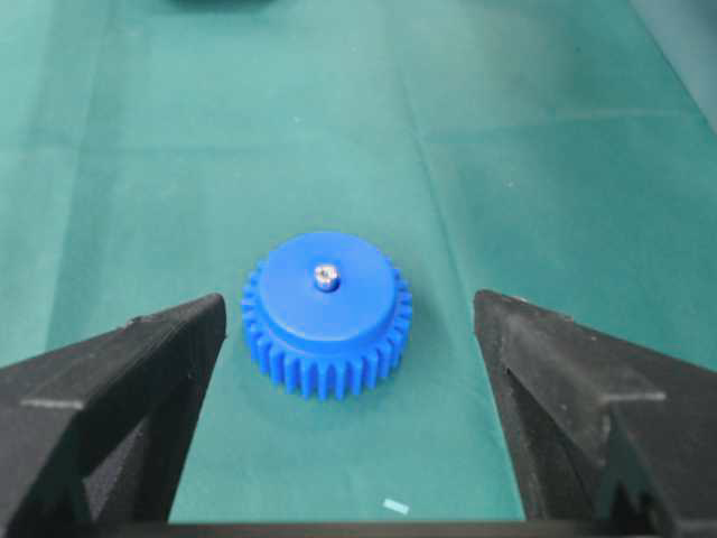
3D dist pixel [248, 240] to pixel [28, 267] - 128 mm
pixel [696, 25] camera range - 580 mm
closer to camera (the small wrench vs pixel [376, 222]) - can't see any small wrench
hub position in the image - [327, 275]
